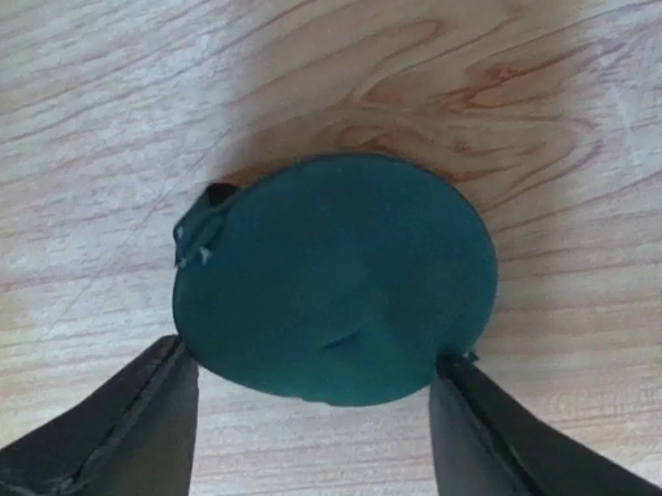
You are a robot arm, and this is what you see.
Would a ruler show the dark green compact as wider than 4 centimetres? yes
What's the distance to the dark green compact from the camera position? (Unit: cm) 13.3 centimetres
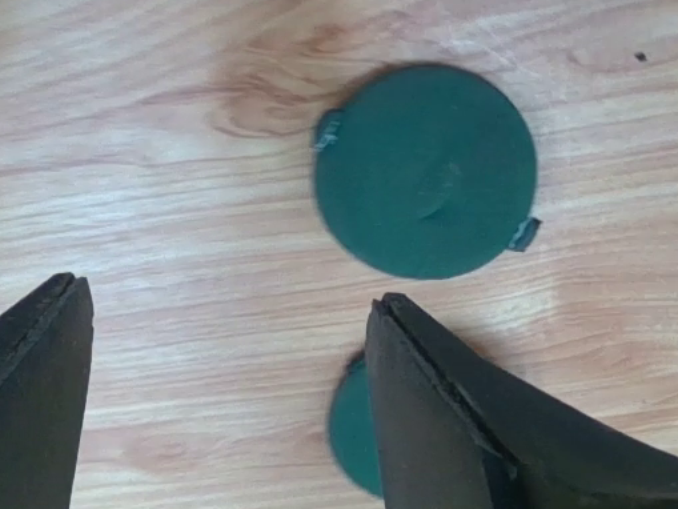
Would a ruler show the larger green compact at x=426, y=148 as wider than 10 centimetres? no
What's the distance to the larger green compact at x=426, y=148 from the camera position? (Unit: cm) 20.8 centimetres
